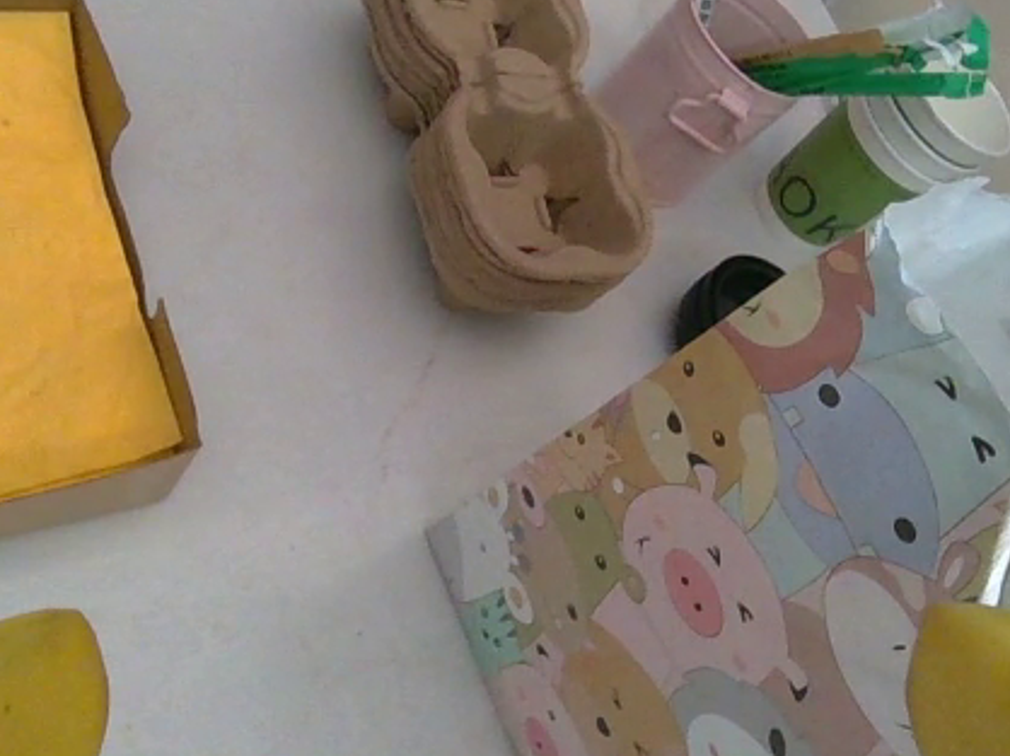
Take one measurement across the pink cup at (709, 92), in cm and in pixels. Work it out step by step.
Real span ≈ 8.4 cm
Opposite edges: (653, 27), (749, 139)
Apparent span = √((749 - 653)² + (139 - 27)²) = 148 px
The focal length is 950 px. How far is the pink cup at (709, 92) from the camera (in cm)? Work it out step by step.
Distance from the camera = focal length × real span / apparent span = 950 × 8.4 / 148 = 53.9 cm
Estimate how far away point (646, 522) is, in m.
0.296
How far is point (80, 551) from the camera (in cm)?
35.1
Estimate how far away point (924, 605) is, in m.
0.226
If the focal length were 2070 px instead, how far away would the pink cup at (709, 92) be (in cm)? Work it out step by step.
Distance from the camera = focal length × real span / apparent span = 2070 × 8.4 / 148 = 117.5 cm
